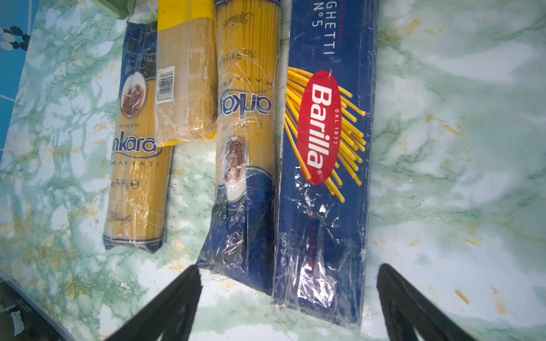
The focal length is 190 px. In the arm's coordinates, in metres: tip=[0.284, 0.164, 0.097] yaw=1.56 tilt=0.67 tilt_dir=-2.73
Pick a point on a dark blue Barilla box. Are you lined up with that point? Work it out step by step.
Dark blue Barilla box: pixel (325, 148)
Spot straight below the gripper: (306, 248)
Gap right in the image ≈ 0.016 m
Gap up in the image ≈ 0.068 m
Image right, in the arm's axes = (cos(yaw), sin(yaw)) = (cos(1.56), sin(1.56)) = (0.011, 1.000)
Image up, in the arm's axes = (-sin(yaw), cos(yaw)) = (-1.000, 0.011)
Move = gap right * image right + gap up * image up = 0.016 * (0.011, 1.000) + 0.068 * (-1.000, 0.011) = (-0.068, 0.017) m
New position = tip + move = (0.284, 0.164) + (-0.068, 0.017) = (0.216, 0.181) m
Length of the move = sqrt((-0.068)^2 + 0.017^2) = 0.070 m
Lined up (within 0.02 m)? 0.070 >= 0.02, so no
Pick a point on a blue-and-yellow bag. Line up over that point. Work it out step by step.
Blue-and-yellow bag: pixel (138, 148)
Spot straight below the gripper: (306, 248)
Gap right in the image ≈ -0.202 m
Gap up in the image ≈ 0.087 m
Image right, in the arm's axes = (cos(yaw), sin(yaw)) = (cos(1.56), sin(1.56)) = (0.011, 1.000)
Image up, in the arm's axes = (-sin(yaw), cos(yaw)) = (-1.000, 0.011)
Move = gap right * image right + gap up * image up = -0.202 * (0.011, 1.000) + 0.087 * (-1.000, 0.011) = (-0.089, -0.201) m
New position = tip + move = (0.284, 0.164) + (-0.089, -0.201) = (0.195, -0.037) m
Length of the move = sqrt((-0.089)^2 + (-0.201)^2) = 0.220 m
Already lined up (within 0.02 m)? 0.220 >= 0.02, so no
